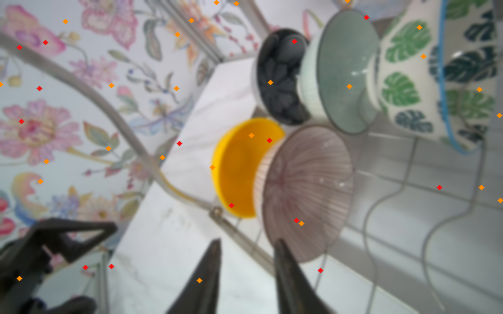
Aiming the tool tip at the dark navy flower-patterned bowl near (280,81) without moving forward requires 59 millimeters to the right and 52 millimeters up.
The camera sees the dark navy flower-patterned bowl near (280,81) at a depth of 273 millimeters.
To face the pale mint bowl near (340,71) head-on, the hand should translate 118 millimeters to the right and 71 millimeters up.
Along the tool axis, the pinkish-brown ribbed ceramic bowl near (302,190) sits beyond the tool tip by 93 millimeters.
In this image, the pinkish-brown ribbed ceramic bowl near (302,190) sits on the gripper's right.
